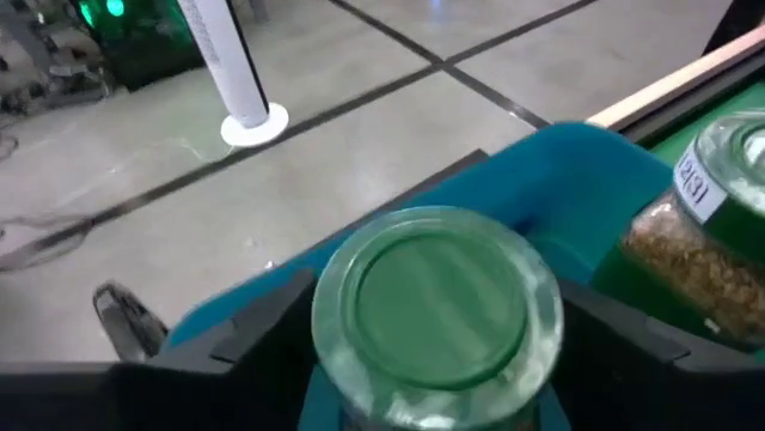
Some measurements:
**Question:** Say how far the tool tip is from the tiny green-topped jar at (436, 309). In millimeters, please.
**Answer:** 34

